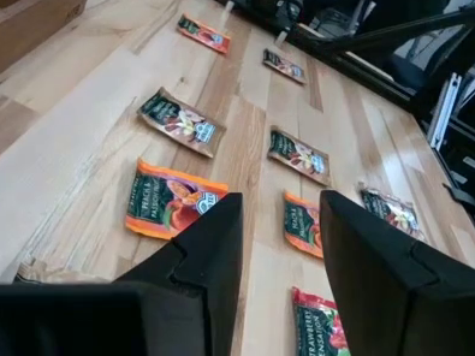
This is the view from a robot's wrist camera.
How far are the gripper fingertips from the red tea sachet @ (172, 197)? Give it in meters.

The red tea sachet @ (172, 197) is 0.181 m away.

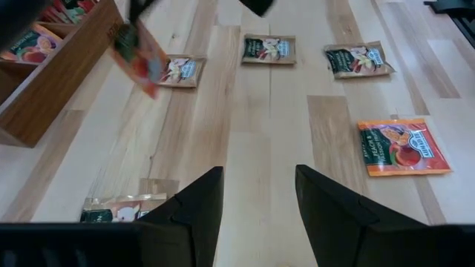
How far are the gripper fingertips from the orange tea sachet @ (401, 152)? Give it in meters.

The orange tea sachet @ (401, 152) is 0.196 m away.

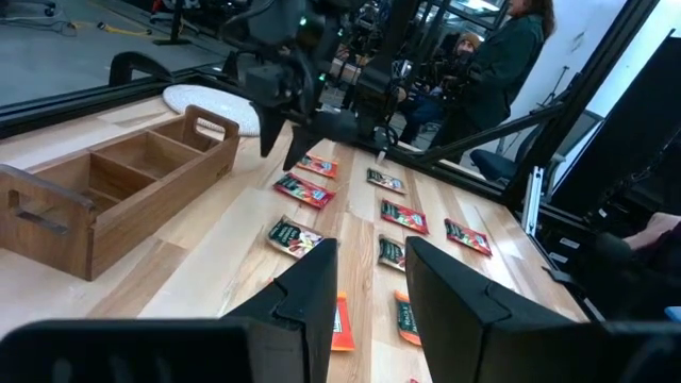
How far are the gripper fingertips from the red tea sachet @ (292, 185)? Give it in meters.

The red tea sachet @ (292, 185) is 0.387 m away.

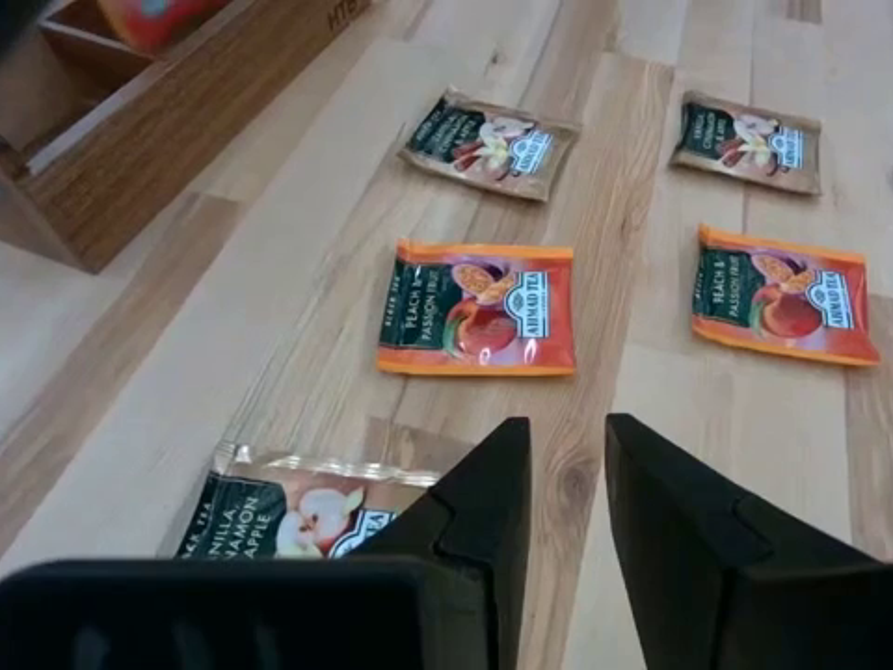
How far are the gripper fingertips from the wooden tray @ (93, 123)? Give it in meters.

The wooden tray @ (93, 123) is 0.229 m away.

